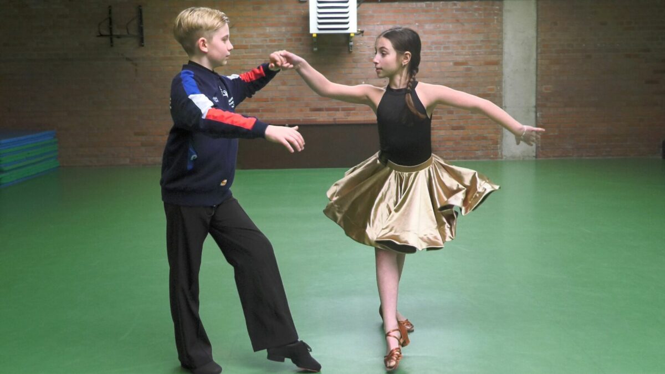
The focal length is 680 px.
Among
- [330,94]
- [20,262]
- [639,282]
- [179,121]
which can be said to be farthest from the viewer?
[20,262]

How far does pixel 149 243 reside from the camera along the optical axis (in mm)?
5148

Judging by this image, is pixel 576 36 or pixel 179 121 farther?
pixel 576 36

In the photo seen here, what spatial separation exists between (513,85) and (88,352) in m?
8.24

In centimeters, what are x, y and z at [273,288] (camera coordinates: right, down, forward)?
(-24, 42, 279)

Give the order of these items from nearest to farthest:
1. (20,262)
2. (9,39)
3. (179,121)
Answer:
(179,121) < (20,262) < (9,39)

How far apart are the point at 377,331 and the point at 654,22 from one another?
28.1ft

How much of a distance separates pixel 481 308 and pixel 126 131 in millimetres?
7628

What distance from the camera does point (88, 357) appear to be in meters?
2.97

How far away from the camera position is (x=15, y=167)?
8.45 meters

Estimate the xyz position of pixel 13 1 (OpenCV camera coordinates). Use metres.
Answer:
(-4.55, -2.65, 9.72)

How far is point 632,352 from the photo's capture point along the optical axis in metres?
2.92

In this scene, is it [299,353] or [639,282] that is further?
[639,282]

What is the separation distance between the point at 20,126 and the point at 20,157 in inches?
62.2

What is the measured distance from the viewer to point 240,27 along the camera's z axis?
32.1ft

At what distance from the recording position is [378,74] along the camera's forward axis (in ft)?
10.0

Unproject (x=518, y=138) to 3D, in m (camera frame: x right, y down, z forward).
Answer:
(0.84, -0.22, 3.05)

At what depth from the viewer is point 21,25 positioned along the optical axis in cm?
977

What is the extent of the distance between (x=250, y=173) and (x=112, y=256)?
442cm

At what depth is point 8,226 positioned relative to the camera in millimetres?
5828

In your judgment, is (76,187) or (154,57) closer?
(76,187)

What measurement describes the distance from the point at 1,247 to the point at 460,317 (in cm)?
353

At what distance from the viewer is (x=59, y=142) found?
32.8 feet
